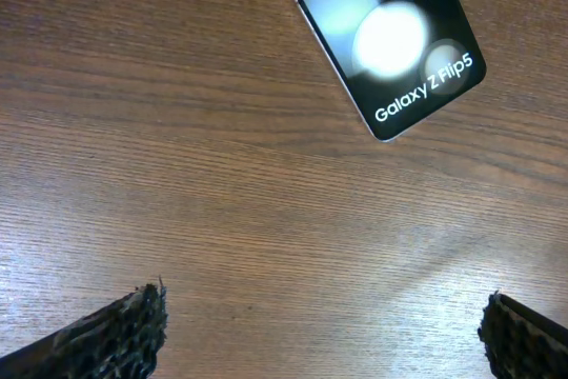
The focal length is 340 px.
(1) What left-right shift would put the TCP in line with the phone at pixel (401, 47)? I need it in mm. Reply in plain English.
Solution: Measured left/right from the fingertips, the phone at pixel (401, 47) sits 37 millimetres right.
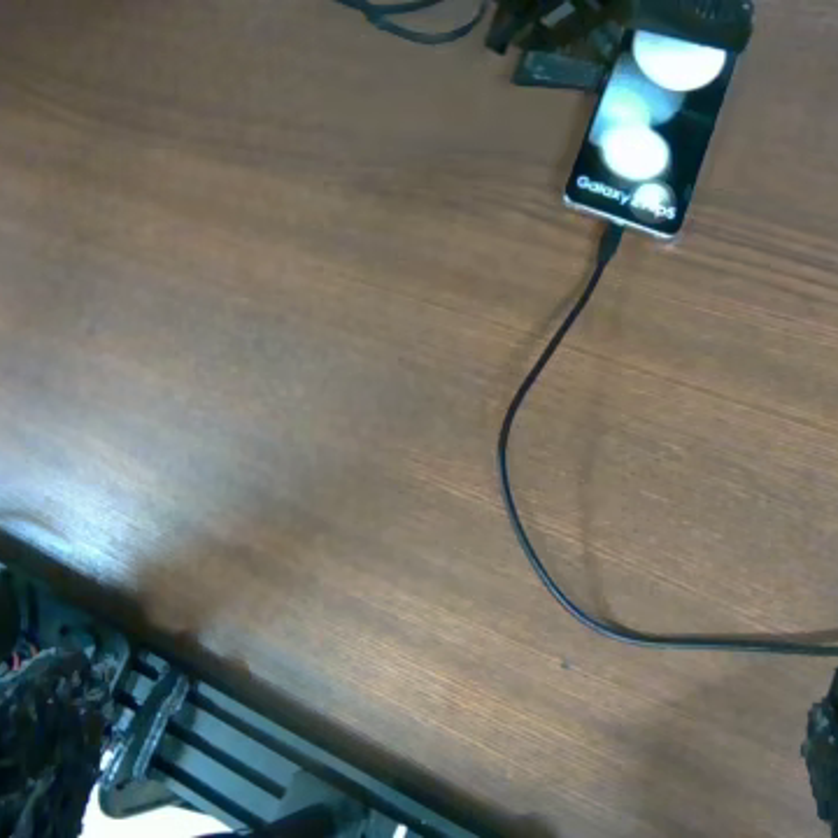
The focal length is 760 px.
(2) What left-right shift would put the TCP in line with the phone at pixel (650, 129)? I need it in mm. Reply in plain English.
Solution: Measured left/right from the fingertips, the phone at pixel (650, 129) sits 110 millimetres right.
